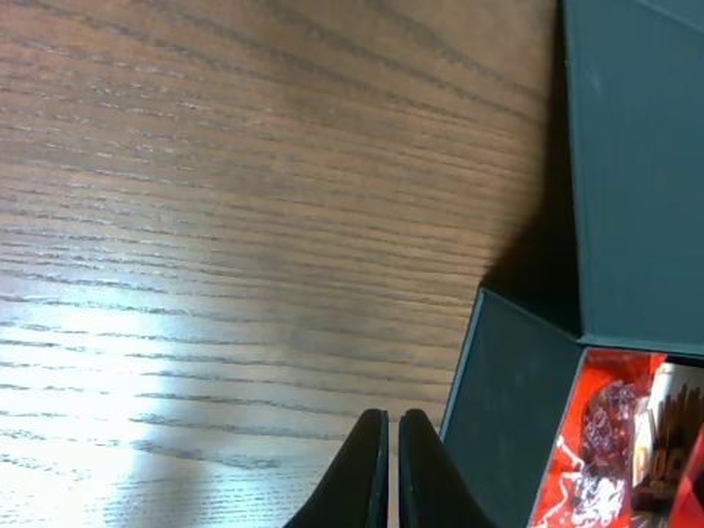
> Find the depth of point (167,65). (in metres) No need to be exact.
0.20
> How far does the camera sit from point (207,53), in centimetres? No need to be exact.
20
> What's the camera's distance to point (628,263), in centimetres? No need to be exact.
20
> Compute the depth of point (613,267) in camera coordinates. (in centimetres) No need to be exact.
20
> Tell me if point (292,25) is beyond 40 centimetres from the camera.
no
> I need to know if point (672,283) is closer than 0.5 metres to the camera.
yes
